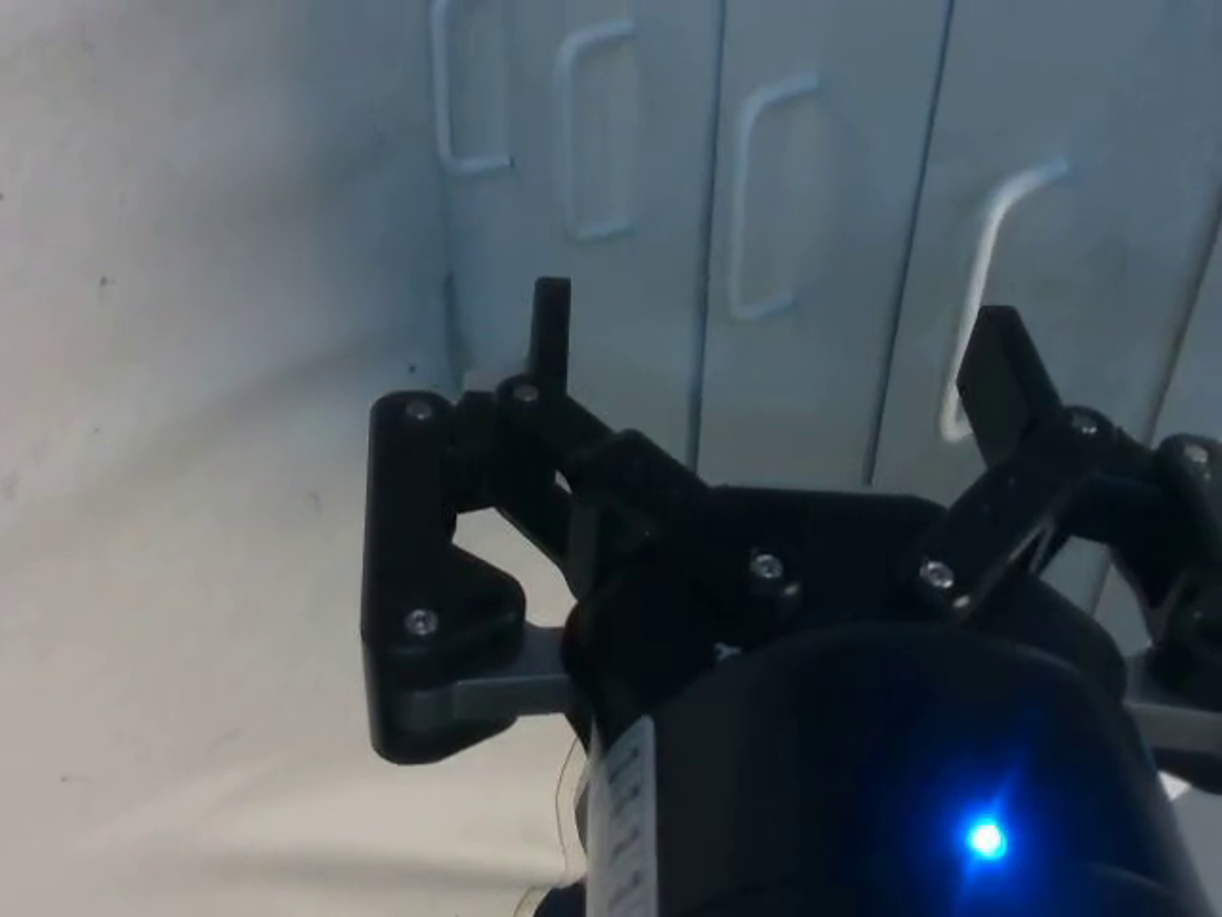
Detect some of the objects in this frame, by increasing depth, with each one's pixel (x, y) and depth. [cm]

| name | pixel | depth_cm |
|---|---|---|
| grey drawer cabinet | [1074, 178] | 26.3 |
| grey drawer cabinet | [825, 106] | 31.2 |
| grey drawer cabinet | [575, 138] | 39.4 |

